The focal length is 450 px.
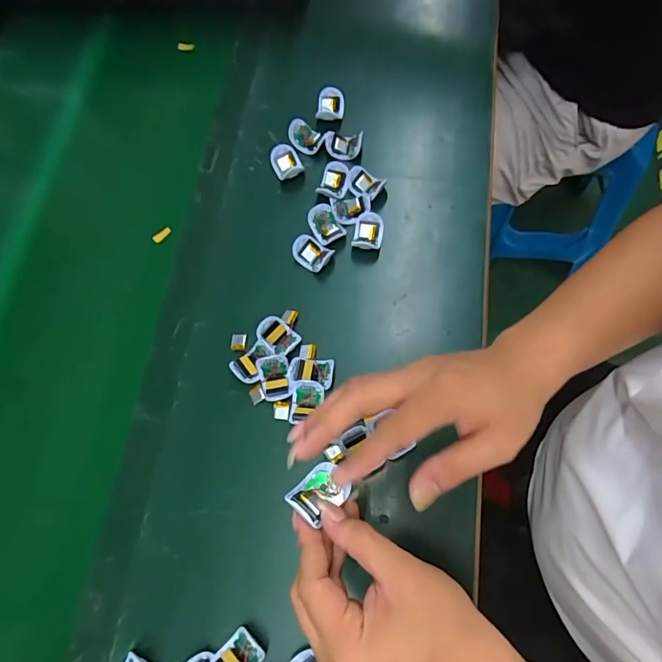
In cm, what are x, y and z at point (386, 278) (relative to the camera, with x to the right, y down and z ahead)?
(6.0, -5.3, 47.5)

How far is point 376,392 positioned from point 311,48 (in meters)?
0.56

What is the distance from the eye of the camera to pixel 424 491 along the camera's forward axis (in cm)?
26.0

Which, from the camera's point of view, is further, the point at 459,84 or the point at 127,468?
the point at 459,84

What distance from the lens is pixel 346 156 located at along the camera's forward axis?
0.54m

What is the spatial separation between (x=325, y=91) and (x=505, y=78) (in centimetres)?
39.9

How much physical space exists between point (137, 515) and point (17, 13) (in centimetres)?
72.4

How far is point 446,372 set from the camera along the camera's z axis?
27.7 centimetres

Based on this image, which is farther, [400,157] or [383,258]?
[400,157]

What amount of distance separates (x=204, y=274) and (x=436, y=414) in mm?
336

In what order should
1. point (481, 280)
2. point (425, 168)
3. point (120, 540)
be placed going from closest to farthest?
point (120, 540), point (481, 280), point (425, 168)

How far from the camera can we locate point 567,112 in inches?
29.04

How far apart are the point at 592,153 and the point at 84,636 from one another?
0.95m

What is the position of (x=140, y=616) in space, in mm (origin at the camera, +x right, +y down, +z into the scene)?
(-160, 243, 384)

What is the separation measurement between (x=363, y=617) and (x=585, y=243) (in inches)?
44.46

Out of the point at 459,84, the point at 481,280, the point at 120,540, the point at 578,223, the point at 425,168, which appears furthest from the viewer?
the point at 578,223

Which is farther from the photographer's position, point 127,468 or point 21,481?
point 21,481

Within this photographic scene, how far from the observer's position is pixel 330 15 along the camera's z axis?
65.9 centimetres

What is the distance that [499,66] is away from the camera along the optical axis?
0.80 meters

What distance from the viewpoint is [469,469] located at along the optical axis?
0.27 m

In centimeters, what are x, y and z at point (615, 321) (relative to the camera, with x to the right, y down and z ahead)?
(22.5, -0.7, 34.1)

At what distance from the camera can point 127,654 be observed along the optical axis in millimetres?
368

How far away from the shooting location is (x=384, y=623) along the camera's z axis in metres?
0.23
